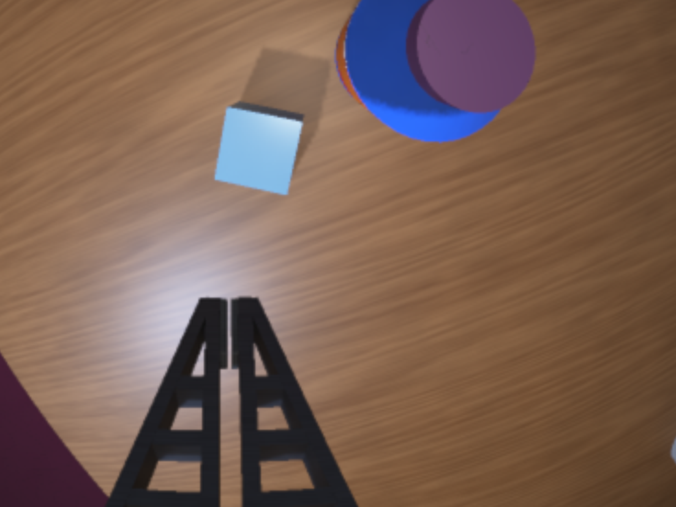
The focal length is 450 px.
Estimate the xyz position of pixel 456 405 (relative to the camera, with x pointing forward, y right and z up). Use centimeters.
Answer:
(29.4, 8.4, -10.3)

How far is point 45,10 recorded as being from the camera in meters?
0.183

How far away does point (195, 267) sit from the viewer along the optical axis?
246 millimetres

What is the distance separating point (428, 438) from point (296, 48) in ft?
0.877

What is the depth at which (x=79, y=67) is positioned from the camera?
0.649ft

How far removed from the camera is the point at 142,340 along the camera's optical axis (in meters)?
0.266

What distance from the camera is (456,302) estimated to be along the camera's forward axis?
262 millimetres

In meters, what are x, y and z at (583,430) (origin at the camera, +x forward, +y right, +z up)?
(0.318, 0.204, -0.146)

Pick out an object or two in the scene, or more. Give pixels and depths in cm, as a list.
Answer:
- bottle [443,46]: 9.3 cm
- block [258,147]: 18.9 cm

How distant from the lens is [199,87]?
0.207 meters

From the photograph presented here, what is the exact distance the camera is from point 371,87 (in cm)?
12.6

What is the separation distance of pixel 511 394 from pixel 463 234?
0.130 meters

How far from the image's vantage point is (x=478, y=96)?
98 millimetres
